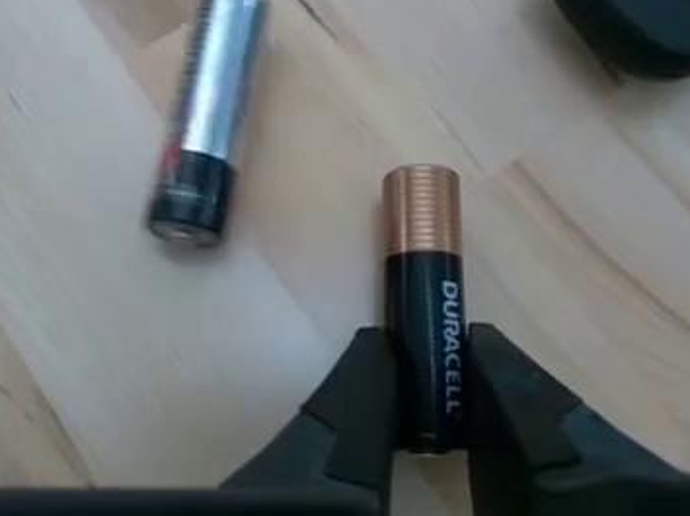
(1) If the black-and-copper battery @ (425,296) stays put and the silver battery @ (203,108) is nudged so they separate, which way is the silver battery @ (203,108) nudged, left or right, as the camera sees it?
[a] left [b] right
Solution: [a] left
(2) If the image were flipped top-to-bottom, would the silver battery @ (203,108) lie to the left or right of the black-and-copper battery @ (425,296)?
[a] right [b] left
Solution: [b] left
